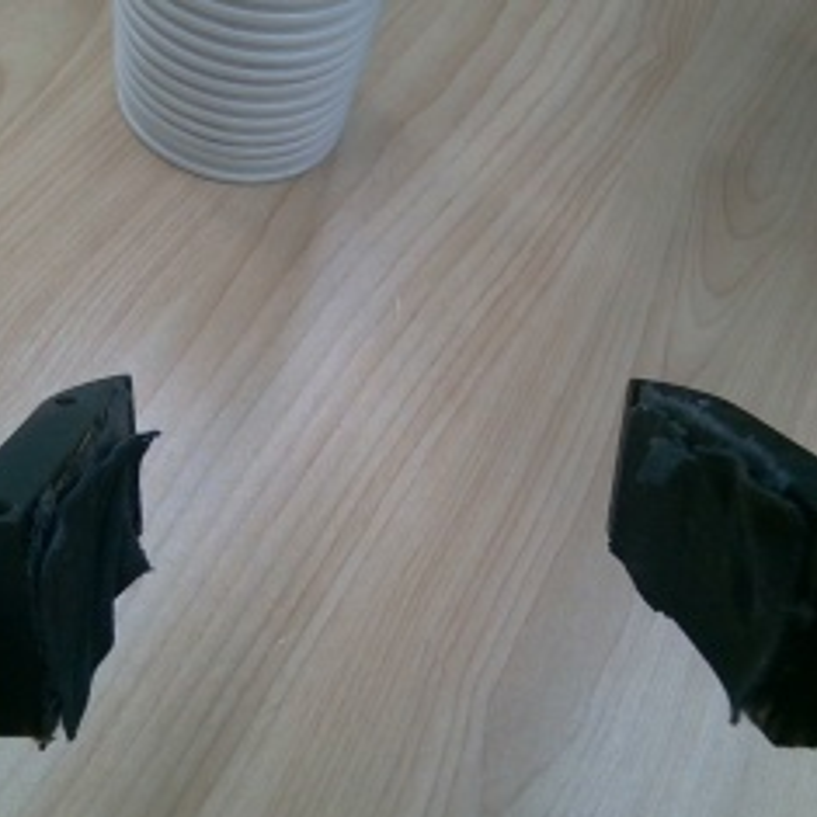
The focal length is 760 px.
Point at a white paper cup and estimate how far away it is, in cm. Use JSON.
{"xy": [238, 71], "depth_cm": 19.0}
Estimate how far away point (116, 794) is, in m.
0.152
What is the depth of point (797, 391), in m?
0.229
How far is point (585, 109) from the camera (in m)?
0.267
